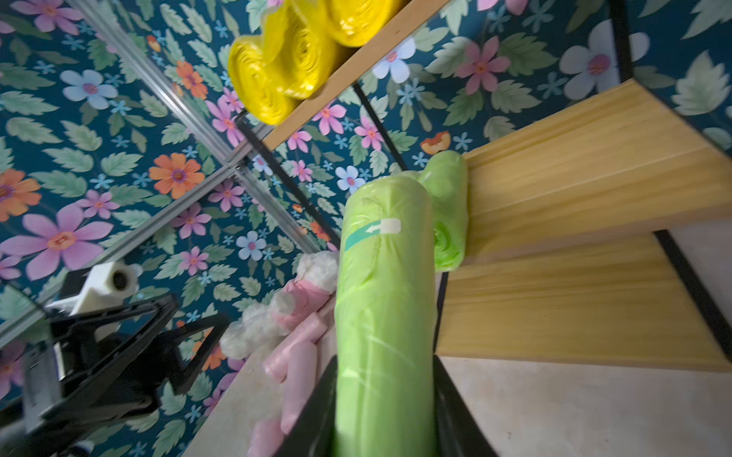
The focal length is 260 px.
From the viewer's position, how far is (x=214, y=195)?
75.3 centimetres

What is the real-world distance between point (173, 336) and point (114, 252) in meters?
0.491

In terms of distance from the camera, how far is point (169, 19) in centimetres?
54.6

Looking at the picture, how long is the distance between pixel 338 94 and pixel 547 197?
0.623ft

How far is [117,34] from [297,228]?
632mm

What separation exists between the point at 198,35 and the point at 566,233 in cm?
73.4

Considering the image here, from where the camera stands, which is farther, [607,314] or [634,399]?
[607,314]

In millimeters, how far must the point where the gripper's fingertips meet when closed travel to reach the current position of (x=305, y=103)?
169

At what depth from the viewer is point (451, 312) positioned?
0.404 metres

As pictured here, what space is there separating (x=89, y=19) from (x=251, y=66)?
2.637ft

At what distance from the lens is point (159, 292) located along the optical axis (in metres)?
0.638

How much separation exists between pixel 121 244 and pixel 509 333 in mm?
792

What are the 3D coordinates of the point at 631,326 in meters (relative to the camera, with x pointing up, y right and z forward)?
(-0.099, 0.259, 0.262)

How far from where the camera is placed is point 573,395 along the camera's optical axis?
0.258 metres

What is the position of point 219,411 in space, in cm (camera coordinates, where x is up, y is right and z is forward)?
(-40.6, -36.5, 58.8)

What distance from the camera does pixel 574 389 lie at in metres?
0.262

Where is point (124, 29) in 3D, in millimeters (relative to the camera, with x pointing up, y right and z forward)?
(435, -612, 617)

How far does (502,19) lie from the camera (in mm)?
346

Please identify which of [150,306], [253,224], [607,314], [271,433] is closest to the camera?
[150,306]

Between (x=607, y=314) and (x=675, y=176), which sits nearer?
(x=675, y=176)

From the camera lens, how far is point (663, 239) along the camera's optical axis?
30.1 cm

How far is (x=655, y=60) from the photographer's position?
312mm

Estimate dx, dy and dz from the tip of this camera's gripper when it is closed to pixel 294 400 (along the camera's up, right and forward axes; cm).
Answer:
(-21.9, -13.6, 32.0)

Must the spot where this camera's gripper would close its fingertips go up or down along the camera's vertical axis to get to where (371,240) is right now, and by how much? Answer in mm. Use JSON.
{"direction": "up", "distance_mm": 44}

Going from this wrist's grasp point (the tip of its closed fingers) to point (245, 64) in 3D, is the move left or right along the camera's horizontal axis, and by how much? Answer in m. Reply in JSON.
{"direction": "left", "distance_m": 0.101}

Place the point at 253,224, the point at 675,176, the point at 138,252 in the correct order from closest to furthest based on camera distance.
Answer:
the point at 675,176 < the point at 138,252 < the point at 253,224
